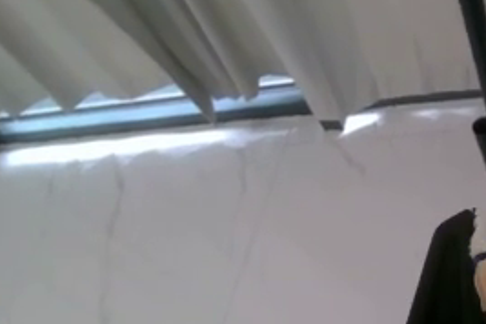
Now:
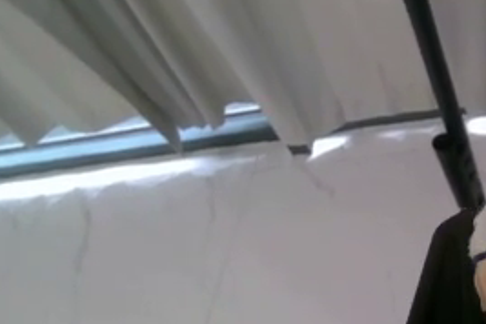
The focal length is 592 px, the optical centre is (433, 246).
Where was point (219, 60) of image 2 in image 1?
[255, 32]
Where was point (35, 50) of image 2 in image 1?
[75, 14]
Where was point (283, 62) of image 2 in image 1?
[319, 36]
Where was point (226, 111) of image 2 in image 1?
[260, 84]
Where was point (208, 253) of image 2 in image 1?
[237, 225]
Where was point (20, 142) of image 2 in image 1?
[58, 107]
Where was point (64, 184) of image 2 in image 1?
[99, 150]
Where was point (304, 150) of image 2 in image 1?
[337, 125]
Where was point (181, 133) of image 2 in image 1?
[214, 104]
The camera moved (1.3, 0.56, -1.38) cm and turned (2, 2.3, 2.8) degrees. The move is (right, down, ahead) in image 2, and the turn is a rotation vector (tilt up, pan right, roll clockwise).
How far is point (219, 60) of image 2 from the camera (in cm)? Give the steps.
Same point in image 1: (255, 32)
Lens distortion: small
Corrected for the turn = (255, 32) rotated by (-2, -2.3, -2.8) degrees = (221, 62)
Disparity in x = 221 - 219 = 2 px, too small to triangulate
Depth ≈ 158.3 cm
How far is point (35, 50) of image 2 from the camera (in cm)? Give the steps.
Same point in image 1: (75, 14)
Lens distortion: too large to triangulate
Depth ≈ 163.5 cm
